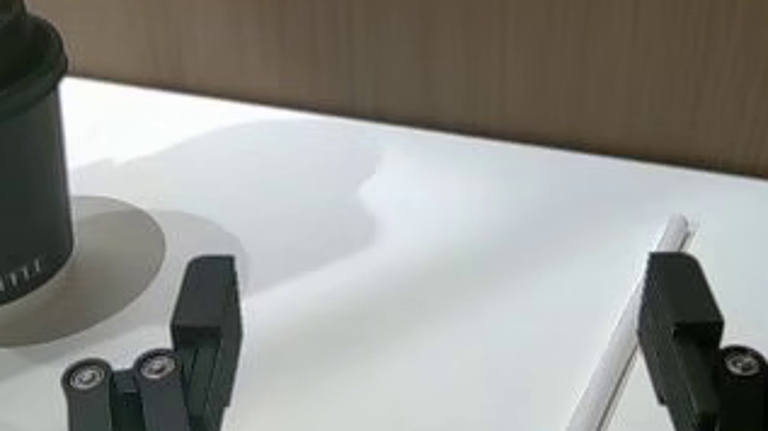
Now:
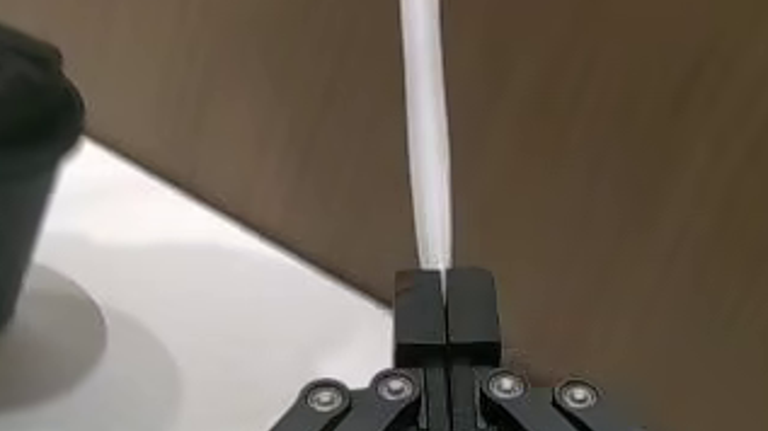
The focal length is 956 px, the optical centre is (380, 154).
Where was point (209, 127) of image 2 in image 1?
[184, 24]
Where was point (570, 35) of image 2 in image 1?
out of view
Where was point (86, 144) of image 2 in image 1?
[80, 83]
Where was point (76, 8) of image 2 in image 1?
out of view
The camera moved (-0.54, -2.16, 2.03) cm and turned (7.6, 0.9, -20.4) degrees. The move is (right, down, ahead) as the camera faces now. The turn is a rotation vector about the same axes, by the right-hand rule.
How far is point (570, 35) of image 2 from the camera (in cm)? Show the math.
Match in image 1: out of view, so can't triangulate
Depth by eye ≈ 37.6 cm
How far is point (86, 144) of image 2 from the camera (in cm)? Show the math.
Match in image 1: (80, 83)
Lens distortion: small
With the camera's turn undone = (80, 83) rotated by (-7.6, -0.9, 20.4) degrees = (87, 105)
Disparity in y = 105 − 144 = -39 px
Pixels from centre = 105 − 154 = -49 px
Depth = (focal length × move down − pixels from centre × move ahead) / disparity = (956 × (-2.16) − (-49) × 2.03) / (-39) = (-2064.96 − (-99.47)) / (-39) = -1965.49 / (-39) = 50.4 cm
